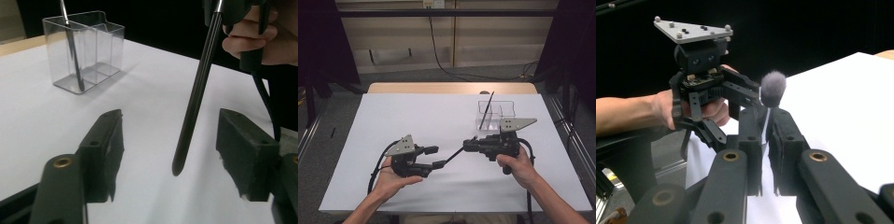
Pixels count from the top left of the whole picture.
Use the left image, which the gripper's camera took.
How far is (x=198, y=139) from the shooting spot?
27.6cm

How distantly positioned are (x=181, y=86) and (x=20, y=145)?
0.920ft

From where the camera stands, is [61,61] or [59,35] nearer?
[59,35]

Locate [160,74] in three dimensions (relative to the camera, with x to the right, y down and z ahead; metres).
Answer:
(0.024, -0.079, 0.424)

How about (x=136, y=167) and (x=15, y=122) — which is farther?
(x=15, y=122)

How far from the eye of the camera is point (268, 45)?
240 mm

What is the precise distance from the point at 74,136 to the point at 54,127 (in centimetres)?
3.0

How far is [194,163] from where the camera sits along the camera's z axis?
240mm

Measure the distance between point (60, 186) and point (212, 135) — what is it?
0.254 meters

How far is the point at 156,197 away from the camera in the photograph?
0.644 ft

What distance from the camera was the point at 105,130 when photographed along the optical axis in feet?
0.283

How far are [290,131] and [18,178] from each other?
1630 millimetres

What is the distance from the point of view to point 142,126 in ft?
0.920

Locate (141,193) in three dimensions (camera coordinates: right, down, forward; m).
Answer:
(-0.007, 0.080, 0.198)

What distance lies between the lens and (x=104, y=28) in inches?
12.19

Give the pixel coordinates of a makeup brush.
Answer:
[196, 96]

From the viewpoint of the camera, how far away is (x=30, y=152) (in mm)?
216
